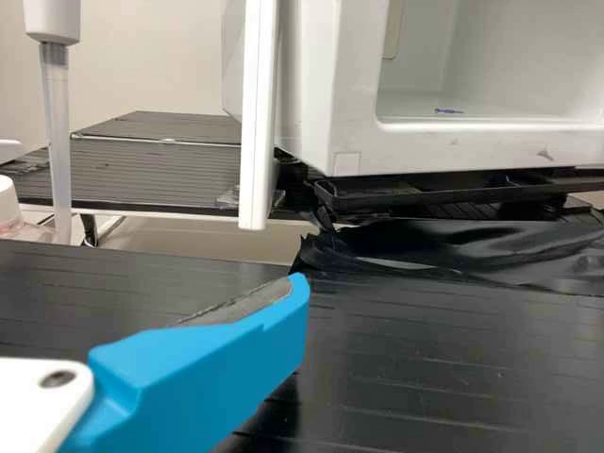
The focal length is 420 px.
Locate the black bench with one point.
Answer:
(443, 358)

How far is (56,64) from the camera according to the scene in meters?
0.276

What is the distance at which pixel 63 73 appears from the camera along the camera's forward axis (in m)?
0.281

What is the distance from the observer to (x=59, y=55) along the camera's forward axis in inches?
10.87

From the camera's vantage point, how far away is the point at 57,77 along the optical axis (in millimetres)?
277

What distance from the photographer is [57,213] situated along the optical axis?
0.302m
